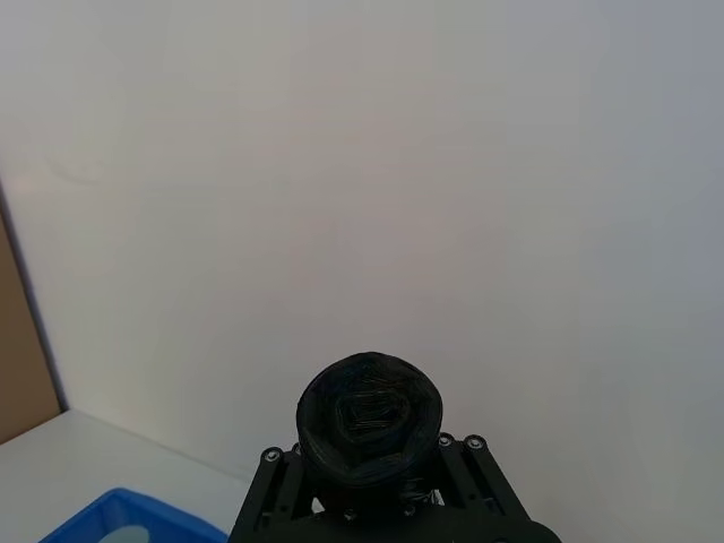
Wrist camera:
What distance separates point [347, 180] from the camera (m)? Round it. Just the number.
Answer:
0.38
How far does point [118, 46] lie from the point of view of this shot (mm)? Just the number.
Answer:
461
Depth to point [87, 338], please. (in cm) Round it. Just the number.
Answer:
67
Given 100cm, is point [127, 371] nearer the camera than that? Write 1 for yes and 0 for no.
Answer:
1
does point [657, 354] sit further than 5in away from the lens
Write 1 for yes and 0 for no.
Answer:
1
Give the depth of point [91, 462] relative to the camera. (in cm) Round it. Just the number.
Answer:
62
